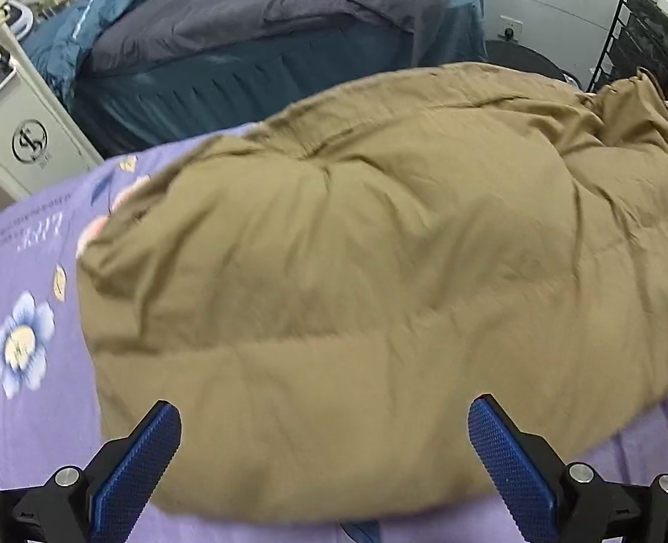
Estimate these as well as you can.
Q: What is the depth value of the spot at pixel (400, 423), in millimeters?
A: 161 millimeters, roughly.
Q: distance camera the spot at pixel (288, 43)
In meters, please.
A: Maybe 0.738 meters.
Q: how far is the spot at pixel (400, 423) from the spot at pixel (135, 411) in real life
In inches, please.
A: Looks like 5.6 inches.
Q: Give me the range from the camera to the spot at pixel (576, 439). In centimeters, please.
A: It's roughly 15.6 centimeters from the lens.
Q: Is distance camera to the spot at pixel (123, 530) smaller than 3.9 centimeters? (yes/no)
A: no
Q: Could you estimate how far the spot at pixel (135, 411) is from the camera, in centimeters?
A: I'd estimate 16.7 centimeters.
